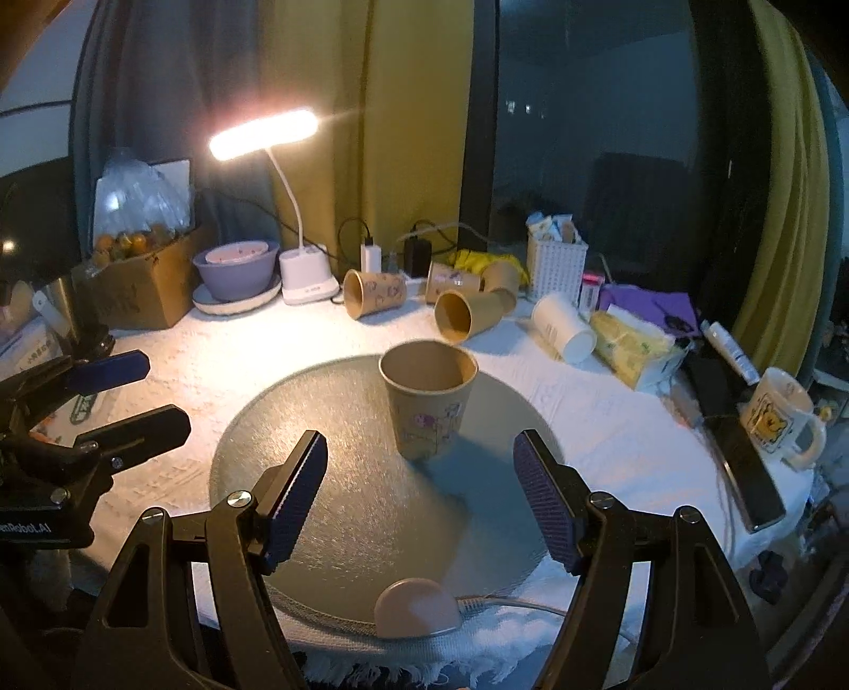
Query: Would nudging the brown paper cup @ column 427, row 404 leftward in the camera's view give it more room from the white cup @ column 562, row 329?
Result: yes
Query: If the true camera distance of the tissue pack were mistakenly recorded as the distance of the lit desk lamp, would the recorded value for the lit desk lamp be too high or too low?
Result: too low
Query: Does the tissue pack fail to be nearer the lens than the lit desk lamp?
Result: no
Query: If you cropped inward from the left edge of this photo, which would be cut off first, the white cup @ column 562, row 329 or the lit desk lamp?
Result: the lit desk lamp
